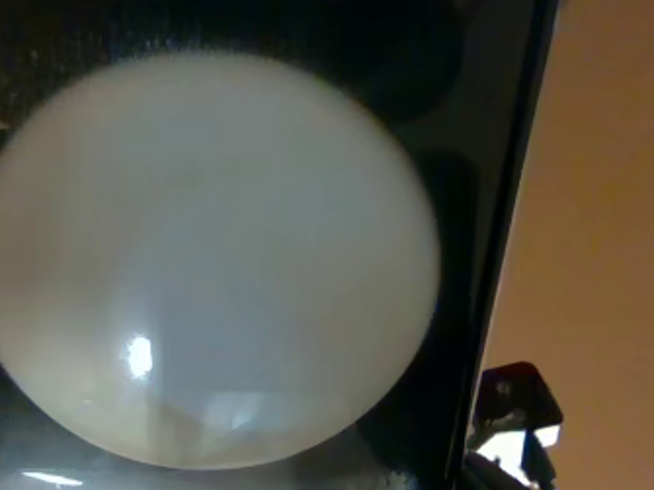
Operator: Does the gap between the lens and point (498, 449) exceed 6 in? Return a boolean.
Robot: True
Operator: Ranking point (584, 223) and point (274, 186) by distance from the camera, which comes out farther?
Robot: Point (584, 223).
Operator: What's the as-the-crow-flies distance from point (584, 223) to point (282, 178)? Report lengths in inches.
Robot: Roughly 32.7 in.
Operator: Are the camera and point (282, 178) separated by more than 5 in? Return a boolean.
Robot: False
Operator: how far away is point (24, 321) from the camera in this shot
Report lengths in inches.
Robot: Roughly 2.8 in.
Operator: What's the depth of point (82, 463) in this frame? Report lengths in inches.
Robot: Roughly 3.2 in.
